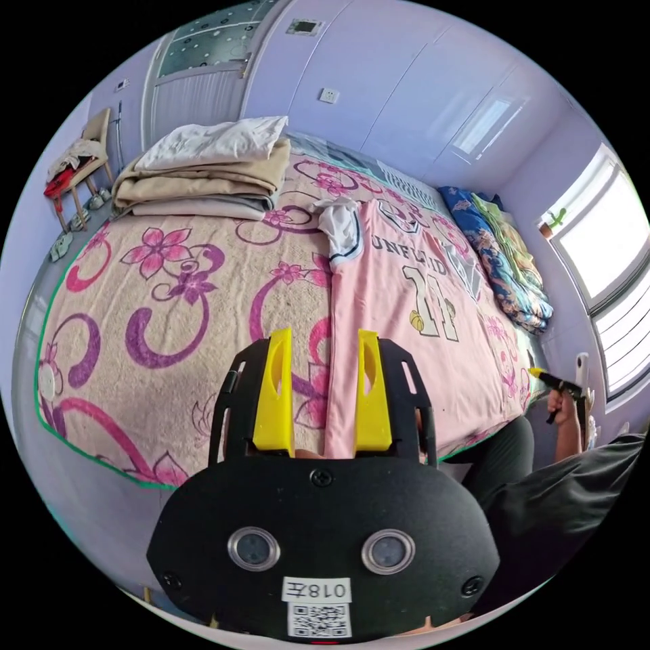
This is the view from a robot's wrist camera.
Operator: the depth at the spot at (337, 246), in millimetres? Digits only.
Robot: 426
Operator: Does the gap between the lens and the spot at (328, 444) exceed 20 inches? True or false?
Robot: false
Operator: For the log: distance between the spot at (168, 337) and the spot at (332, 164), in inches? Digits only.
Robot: 40.5
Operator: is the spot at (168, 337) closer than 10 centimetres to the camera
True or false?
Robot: false
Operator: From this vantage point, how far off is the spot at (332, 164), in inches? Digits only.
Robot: 29.2
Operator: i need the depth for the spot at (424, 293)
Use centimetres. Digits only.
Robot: 50.5
